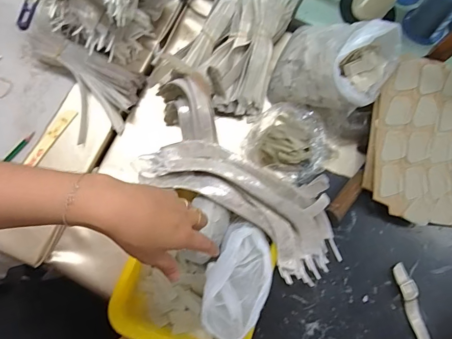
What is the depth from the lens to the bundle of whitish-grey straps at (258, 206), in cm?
51.7
